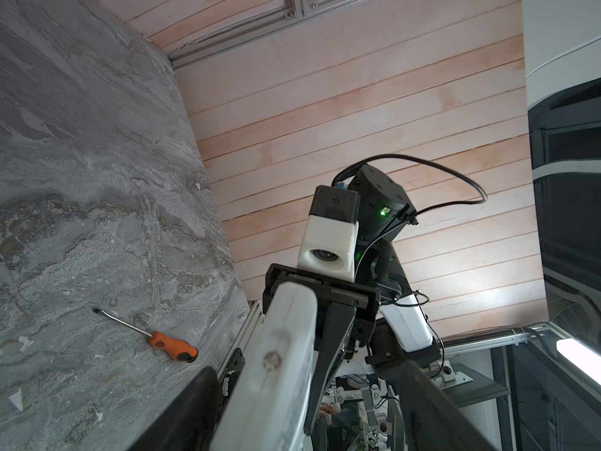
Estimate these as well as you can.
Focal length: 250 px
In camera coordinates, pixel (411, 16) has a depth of 68.1 centimeters.
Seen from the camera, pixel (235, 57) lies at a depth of 73.8 centimeters.
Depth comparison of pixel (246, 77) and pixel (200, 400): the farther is pixel (246, 77).
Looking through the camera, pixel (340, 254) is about 15.5 centimeters away.
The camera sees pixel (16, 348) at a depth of 25.6 centimeters.
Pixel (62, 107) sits 36.7 centimeters from the camera.
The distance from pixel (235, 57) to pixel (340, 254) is 77.3 centimeters.
